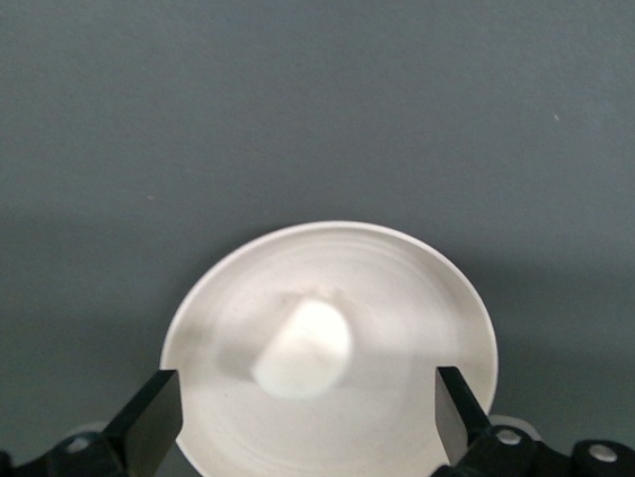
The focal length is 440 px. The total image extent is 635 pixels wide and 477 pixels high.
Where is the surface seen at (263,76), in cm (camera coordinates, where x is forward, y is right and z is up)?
(23.8, -2.9, 8.8)

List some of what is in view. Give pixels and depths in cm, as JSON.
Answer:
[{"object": "bun", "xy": [301, 349], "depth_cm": 27.7}]

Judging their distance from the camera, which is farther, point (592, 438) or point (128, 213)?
point (592, 438)

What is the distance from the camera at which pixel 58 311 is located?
26.9cm

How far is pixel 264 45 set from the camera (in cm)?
23.3

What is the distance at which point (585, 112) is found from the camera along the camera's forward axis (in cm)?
24.9

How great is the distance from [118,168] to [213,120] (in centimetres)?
6.0

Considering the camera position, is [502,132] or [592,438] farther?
[592,438]

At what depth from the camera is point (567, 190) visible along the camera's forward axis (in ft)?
0.858

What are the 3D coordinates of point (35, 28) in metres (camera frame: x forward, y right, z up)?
(0.227, -0.144, 0.108)

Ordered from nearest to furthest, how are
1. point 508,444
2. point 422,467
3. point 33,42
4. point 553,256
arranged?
point 508,444 → point 33,42 → point 553,256 → point 422,467

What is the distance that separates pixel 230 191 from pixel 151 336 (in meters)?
0.105

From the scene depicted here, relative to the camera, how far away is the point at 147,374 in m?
0.283

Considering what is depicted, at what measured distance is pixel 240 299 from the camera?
0.859 ft

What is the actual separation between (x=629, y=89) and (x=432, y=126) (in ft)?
0.396

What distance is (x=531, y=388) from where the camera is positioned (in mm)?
300

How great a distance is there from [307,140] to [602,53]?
0.178 m

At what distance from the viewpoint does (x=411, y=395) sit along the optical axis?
289 millimetres
